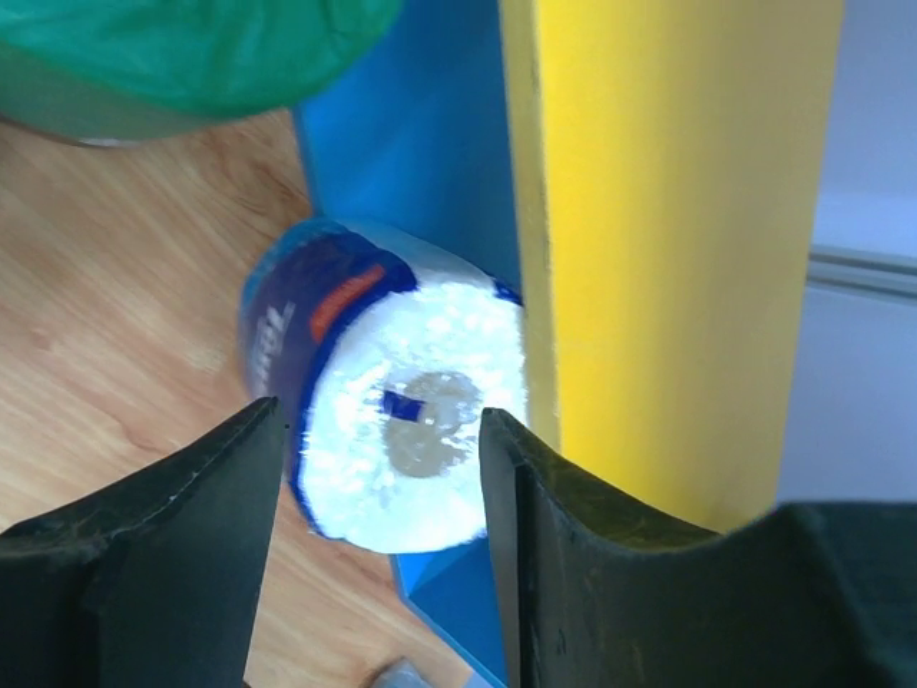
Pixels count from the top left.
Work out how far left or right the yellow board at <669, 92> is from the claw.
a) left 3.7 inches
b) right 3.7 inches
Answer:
b) right 3.7 inches
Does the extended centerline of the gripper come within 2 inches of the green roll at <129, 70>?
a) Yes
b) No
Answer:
b) No
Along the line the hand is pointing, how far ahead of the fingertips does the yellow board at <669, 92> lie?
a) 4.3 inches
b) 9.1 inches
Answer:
a) 4.3 inches
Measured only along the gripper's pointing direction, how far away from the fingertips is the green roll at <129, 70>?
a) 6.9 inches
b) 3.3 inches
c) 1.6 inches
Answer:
c) 1.6 inches
